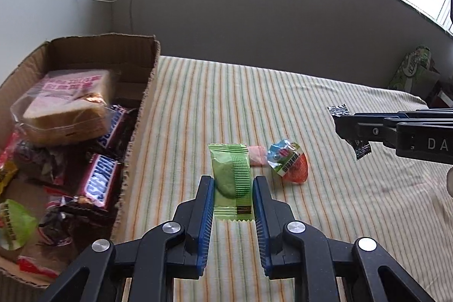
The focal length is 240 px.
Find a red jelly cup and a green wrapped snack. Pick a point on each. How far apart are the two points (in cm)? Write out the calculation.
Red jelly cup: at (289, 163), depth: about 21.8 cm
Green wrapped snack: at (232, 178), depth: about 12.2 cm
Gap across the image: about 5.5 cm
Depth gap = 21.8 - 12.2 = 9.6 cm
Total distance = sqrt(gap across the image^2 + depth gap^2) = sqrt(5.5^2 + 9.6^2) = 11.1 cm
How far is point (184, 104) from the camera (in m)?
0.270
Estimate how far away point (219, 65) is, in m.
0.344
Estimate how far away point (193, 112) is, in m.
0.263
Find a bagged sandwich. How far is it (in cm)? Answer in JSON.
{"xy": [65, 113], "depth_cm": 14.8}
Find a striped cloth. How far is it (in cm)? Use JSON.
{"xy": [352, 209], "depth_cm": 20.7}
